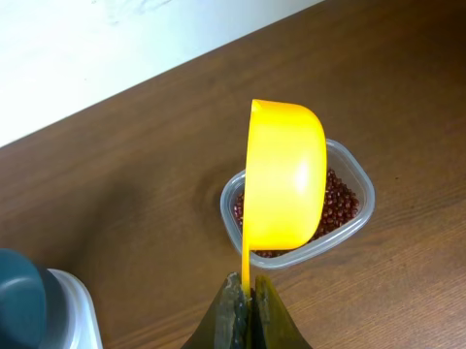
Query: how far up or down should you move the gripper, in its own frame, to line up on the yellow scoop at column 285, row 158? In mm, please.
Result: Up 34mm.
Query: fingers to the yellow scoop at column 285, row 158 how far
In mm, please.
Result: 41mm.
